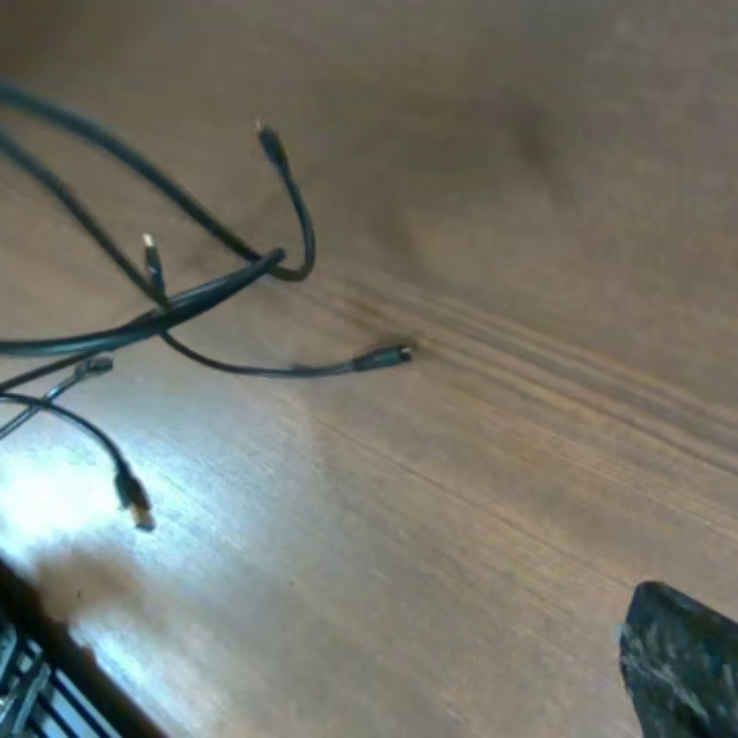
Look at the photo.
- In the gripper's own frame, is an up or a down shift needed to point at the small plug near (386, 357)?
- down
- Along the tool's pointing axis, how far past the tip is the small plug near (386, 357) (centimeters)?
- 31.7 centimetres
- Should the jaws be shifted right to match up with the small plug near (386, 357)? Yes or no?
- yes
